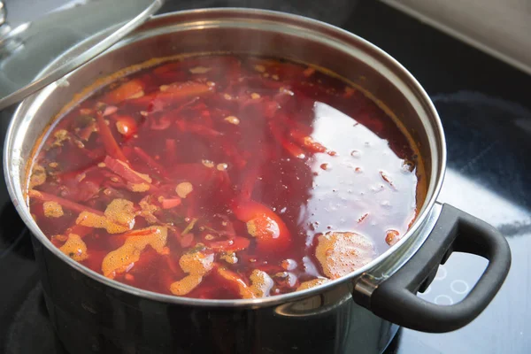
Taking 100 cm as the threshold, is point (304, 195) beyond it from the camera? no
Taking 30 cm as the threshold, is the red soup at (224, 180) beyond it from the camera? yes
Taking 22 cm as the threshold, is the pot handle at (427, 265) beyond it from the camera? yes
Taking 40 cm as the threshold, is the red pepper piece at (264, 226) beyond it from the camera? yes
